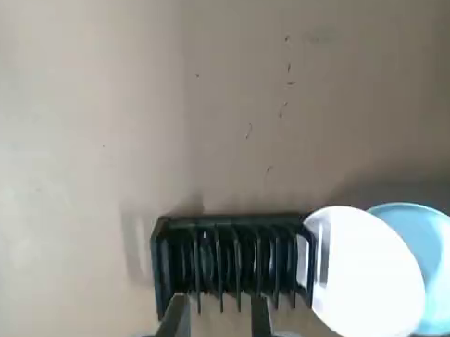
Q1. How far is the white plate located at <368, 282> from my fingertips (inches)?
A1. 14.8

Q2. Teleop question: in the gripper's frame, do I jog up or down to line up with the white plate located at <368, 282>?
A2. down

